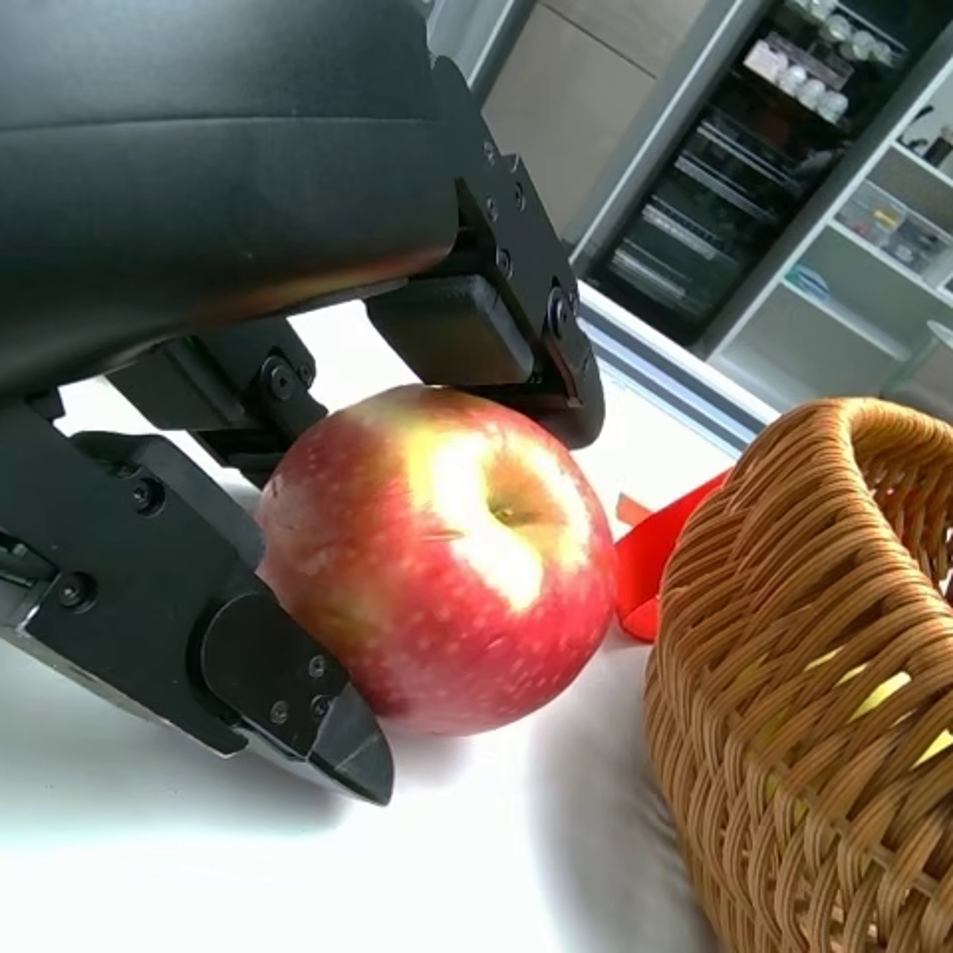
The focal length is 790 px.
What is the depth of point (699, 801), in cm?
15.9
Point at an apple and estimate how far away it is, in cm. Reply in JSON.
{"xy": [447, 558], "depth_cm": 12.8}
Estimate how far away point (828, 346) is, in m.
3.458
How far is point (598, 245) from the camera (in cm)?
320.8
